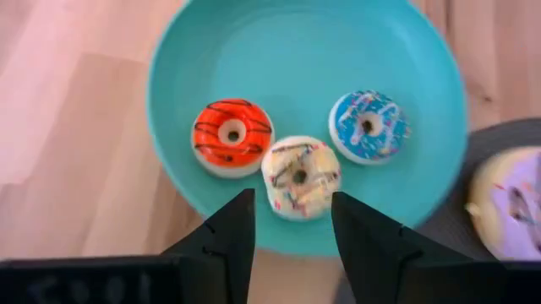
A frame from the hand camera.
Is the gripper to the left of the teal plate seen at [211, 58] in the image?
No
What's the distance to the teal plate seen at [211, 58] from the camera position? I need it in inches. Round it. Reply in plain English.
Roughly 8 inches from the viewpoint.
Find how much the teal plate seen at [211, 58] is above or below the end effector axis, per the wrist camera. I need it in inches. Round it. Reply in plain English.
Offset is 2 inches up.
